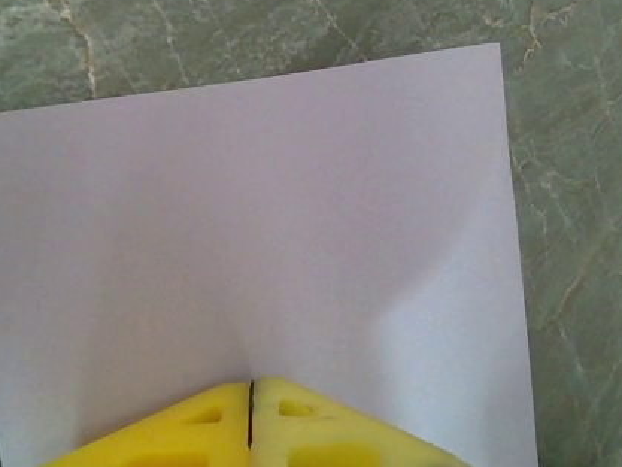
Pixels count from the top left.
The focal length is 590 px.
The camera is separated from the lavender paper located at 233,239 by 8.8 centimeters.
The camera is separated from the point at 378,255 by 10.9 centimeters.
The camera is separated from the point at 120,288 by 7.7 centimeters.
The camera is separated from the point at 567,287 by 15.9 centimeters.
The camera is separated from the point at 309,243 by 9.8 centimeters.
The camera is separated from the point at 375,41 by 10.5 centimeters.
